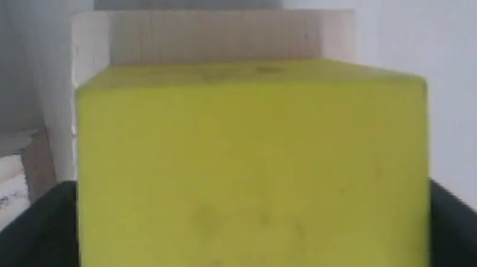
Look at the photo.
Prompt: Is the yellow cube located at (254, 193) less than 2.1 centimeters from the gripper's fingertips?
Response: no

